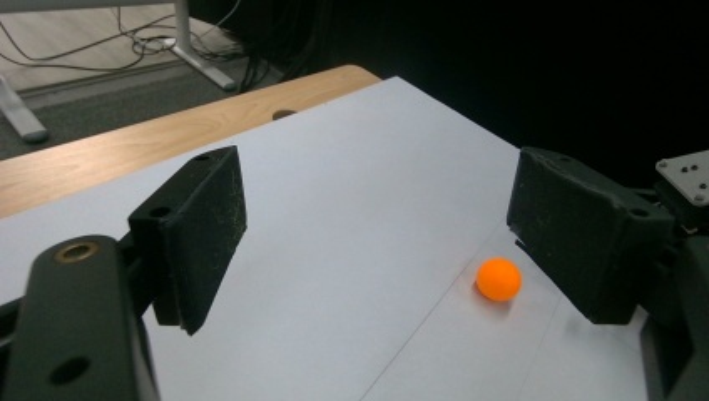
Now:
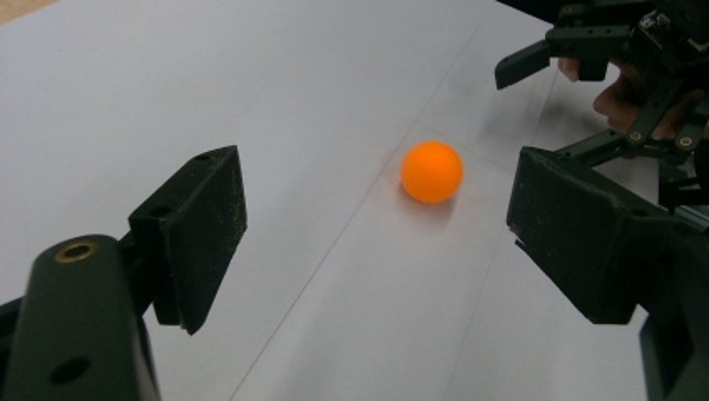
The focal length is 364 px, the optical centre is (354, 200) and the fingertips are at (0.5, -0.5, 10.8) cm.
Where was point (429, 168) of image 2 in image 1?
[497, 276]
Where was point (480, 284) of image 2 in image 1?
[529, 363]
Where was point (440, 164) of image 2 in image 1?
[505, 275]
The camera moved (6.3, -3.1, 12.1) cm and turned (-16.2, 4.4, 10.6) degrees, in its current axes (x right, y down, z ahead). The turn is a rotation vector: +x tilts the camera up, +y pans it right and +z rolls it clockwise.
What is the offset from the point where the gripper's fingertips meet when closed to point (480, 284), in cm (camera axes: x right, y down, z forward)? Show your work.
Same point in image 1: (529, 363)
Lens distortion: small
Without the rotation = (529, 363) rotated by (16.2, -4.4, -10.6) degrees = (501, 220)
Parallax in y = 220 - 284 = -64 px
Pixels from centre = 220 - 200 = 20 px
Depth = (focal length * move down - pixels from centre * move ahead) / parallax = (364 * (-3.1) - 20 * 12.1) / (-64) = (-1128.4 - 242) / (-64) = -1370.4 / (-64) = 21.4 cm
Right of the camera = (x - centre x) * depth / focal length = (480 - 354) * 21.4 / 364 = 7.4 cm
Down from the camera = (y - centre y) * depth / focal length = (284 - 200) * 21.4 / 364 = 4.9 cm
Offset = (right, down, depth) - fingertips = (7.4, 4.9, 21.4) - (0.5, -0.5, 10.8) = (6.9, 5.4, 10.6) cm
Would closing now pinch that exact spot? no
